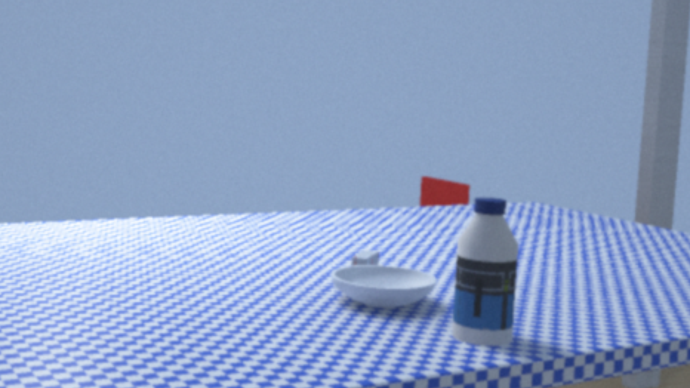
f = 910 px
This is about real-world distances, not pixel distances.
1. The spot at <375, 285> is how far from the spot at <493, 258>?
Roughly 22.4 cm
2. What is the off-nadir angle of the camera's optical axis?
Roughly 83°
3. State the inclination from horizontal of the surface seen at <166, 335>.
Roughly 0°
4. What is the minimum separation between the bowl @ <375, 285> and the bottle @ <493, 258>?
Roughly 6.2 cm
